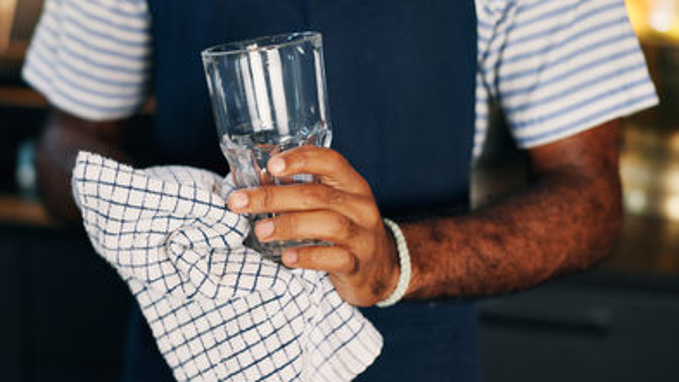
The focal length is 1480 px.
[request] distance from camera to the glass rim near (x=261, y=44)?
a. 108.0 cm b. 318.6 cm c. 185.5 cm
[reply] a
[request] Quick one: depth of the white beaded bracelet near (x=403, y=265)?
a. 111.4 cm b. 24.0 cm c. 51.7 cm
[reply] a
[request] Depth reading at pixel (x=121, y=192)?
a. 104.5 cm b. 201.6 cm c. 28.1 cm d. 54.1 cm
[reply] a
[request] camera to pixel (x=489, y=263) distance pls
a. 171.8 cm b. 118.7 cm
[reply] b
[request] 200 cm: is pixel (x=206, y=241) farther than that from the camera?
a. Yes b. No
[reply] b
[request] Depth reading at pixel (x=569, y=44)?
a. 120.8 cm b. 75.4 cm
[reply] a
